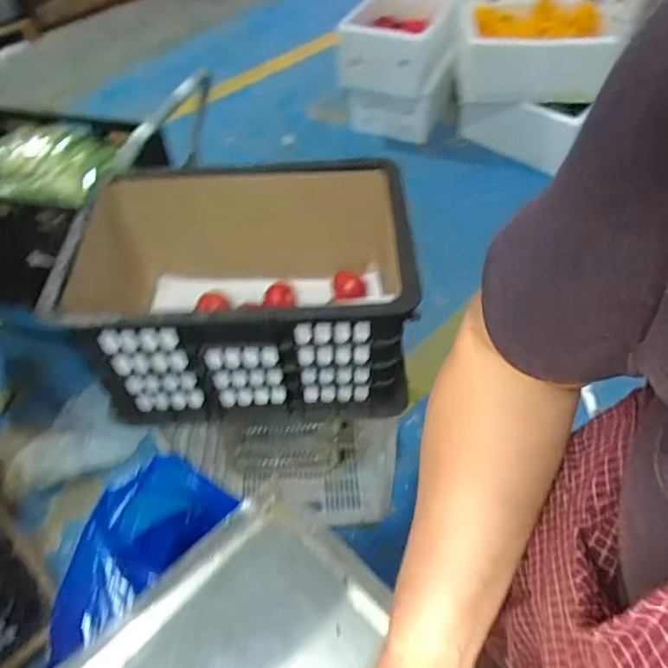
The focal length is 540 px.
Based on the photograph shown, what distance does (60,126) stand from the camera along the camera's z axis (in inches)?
52.77

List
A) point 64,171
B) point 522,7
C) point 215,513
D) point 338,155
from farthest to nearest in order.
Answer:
point 338,155, point 522,7, point 64,171, point 215,513

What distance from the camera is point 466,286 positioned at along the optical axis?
1.817 metres

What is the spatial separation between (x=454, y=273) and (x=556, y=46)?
832 mm

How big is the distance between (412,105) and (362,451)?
1411 mm

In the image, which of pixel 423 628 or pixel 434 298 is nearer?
pixel 423 628

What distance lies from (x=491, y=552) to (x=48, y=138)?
142.8cm

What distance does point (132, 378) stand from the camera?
76.8cm

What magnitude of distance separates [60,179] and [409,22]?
1.736 meters

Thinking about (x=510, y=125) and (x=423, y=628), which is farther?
(x=510, y=125)

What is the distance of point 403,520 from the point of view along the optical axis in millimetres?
1305

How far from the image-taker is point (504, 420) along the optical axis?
32.9cm

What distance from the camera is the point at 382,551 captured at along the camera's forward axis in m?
1.274

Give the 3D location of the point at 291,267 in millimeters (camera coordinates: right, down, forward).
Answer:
(-83, -128, 1046)

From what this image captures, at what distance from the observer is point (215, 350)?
733 millimetres

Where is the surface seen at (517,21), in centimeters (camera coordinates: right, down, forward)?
(68.1, -116.3, 200.7)

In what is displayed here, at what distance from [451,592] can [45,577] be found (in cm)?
114.2

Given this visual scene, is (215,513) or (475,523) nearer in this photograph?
(475,523)

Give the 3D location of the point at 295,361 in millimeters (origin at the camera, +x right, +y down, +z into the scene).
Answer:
(-54, 38, 753)

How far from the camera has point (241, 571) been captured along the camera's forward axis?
21.06 inches

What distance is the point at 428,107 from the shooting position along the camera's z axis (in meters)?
2.118

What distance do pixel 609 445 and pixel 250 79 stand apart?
7.284ft

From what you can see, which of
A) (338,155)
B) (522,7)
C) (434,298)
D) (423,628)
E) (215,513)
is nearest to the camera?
(423,628)
